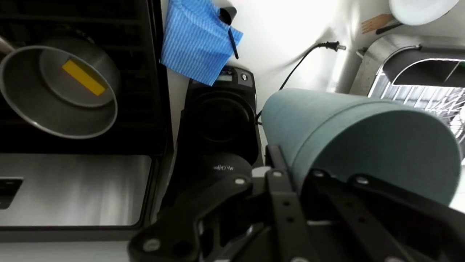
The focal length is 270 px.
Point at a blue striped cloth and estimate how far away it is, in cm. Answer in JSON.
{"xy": [200, 39], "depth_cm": 54.5}
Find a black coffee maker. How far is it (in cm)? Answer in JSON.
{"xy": [219, 120], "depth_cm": 62.6}
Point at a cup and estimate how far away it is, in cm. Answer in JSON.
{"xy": [312, 116], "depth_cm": 14.7}
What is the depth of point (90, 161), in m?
0.585
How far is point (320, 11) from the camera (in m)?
0.532
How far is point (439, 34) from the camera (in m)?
0.567
